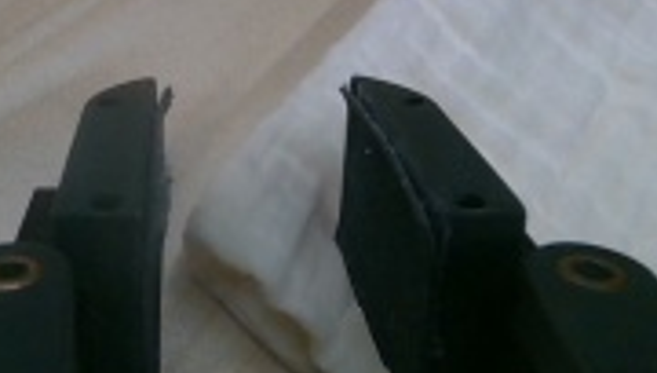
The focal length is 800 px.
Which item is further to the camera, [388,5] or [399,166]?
[388,5]

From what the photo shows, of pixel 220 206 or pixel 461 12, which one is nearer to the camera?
pixel 220 206

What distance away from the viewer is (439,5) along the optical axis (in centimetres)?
15.1

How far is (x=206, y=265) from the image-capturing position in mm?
117

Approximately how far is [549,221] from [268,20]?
56mm

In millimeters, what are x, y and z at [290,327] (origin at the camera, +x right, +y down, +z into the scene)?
(-6, 20, 117)

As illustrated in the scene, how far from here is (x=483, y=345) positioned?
3.06 inches

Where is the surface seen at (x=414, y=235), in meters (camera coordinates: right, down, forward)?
(0.008, 0.004, 0.080)

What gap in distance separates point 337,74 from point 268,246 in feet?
0.113

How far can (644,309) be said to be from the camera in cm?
7.0

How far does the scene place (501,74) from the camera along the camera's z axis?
149 mm

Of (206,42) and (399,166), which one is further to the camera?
(206,42)

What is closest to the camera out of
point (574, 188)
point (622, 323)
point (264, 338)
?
point (622, 323)

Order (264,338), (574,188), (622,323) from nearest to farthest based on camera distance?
(622,323), (264,338), (574,188)

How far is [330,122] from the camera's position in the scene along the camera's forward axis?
131 millimetres

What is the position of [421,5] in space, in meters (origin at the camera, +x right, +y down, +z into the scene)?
(0.017, -0.034, 0.149)

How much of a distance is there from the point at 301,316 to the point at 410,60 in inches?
1.95

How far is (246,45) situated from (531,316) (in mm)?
79

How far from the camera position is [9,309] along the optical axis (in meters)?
0.064

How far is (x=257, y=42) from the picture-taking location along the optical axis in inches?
5.37

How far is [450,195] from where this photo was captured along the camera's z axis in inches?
3.07

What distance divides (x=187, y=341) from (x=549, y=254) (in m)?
0.055
